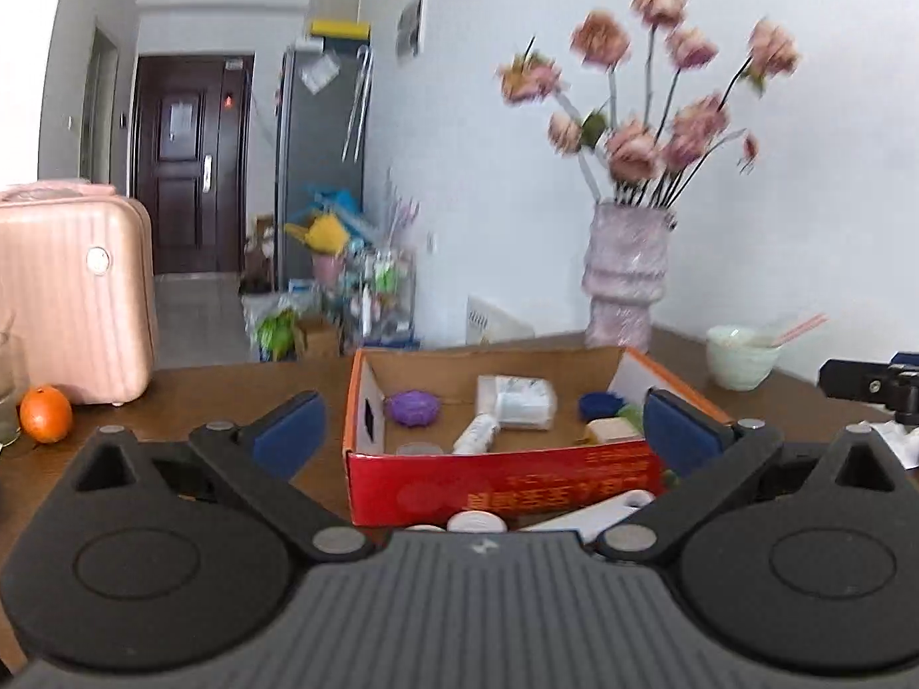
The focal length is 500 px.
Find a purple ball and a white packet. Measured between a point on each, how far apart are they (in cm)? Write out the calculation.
Purple ball: at (411, 407), depth ≈ 51.5 cm
White packet: at (514, 402), depth ≈ 50.5 cm
Offset in the image plane ≈ 11.0 cm
Depth offset = 51.5 - 50.5 = 1.0 cm
Straight-line distance = √(offset in the image plane² + depth offset²) = √(11.0² + 1.0²) = 11.0 cm
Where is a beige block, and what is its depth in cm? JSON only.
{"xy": [613, 430], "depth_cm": 45.6}
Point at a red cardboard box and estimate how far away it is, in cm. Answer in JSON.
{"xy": [490, 478], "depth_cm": 34.8}
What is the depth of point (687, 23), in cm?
84.7
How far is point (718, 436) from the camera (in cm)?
9.4
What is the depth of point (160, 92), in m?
3.68
